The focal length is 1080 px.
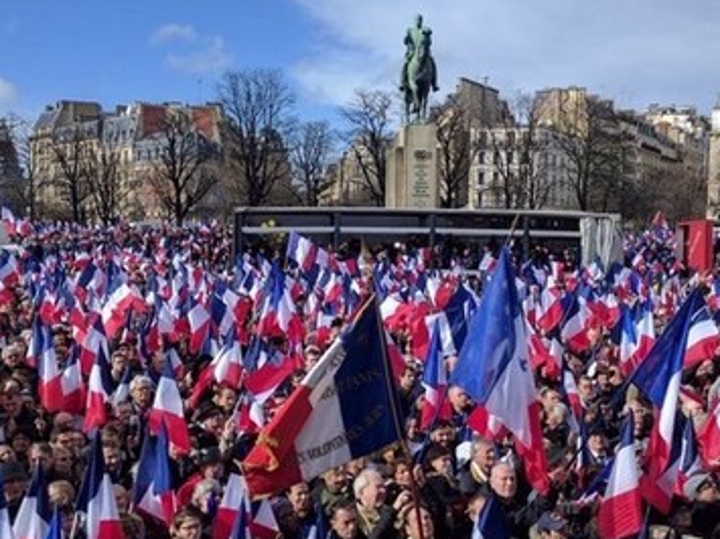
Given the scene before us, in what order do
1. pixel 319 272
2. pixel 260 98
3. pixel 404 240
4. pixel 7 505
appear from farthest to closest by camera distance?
pixel 260 98 → pixel 404 240 → pixel 319 272 → pixel 7 505

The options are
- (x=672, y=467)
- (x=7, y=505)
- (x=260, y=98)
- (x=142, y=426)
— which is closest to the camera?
(x=7, y=505)

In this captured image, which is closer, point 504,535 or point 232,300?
point 504,535

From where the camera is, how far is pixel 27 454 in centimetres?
881

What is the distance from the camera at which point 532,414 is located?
784cm

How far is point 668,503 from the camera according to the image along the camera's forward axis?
7653 mm

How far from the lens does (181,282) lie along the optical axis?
18.5m

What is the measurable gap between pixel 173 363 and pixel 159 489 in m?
2.70

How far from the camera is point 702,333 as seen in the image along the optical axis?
11370 millimetres

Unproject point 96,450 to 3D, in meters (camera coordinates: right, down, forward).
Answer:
(-1.55, 1.07, 6.35)

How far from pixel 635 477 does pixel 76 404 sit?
629 cm

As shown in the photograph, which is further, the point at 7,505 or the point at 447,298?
the point at 447,298

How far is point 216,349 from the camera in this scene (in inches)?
557

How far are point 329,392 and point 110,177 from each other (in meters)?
76.5

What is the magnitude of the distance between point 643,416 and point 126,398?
503 cm

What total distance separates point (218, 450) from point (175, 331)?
20.7 feet

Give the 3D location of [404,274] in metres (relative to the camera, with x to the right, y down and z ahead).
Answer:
(0.92, 0.11, 22.19)

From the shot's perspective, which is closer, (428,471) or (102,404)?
(428,471)

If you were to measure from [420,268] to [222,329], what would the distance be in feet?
33.5

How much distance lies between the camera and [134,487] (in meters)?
7.61

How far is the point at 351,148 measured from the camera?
246 ft

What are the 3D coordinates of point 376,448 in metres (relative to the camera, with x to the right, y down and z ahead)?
(0.09, 1.01, 6.05)

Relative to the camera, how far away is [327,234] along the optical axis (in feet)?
118
